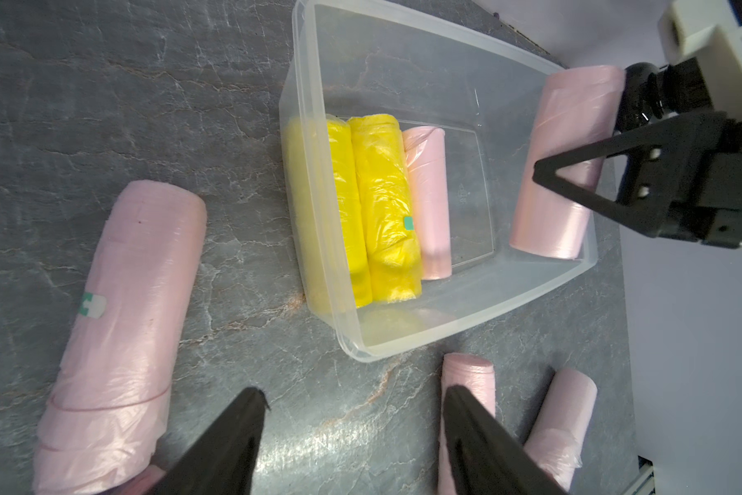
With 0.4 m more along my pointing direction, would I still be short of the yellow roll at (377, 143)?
no

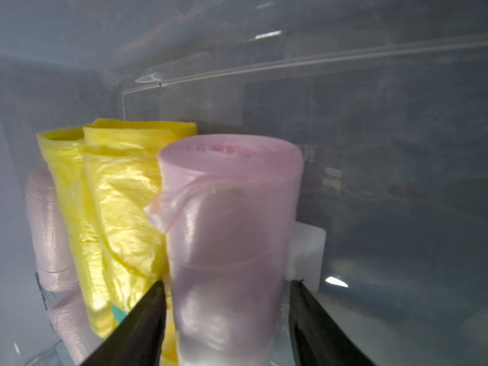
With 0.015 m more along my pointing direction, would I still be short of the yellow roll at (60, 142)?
yes

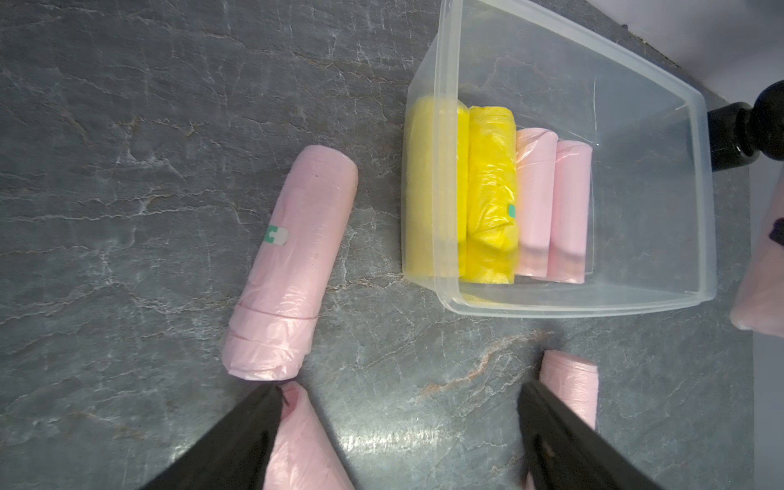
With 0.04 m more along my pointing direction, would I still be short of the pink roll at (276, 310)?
yes

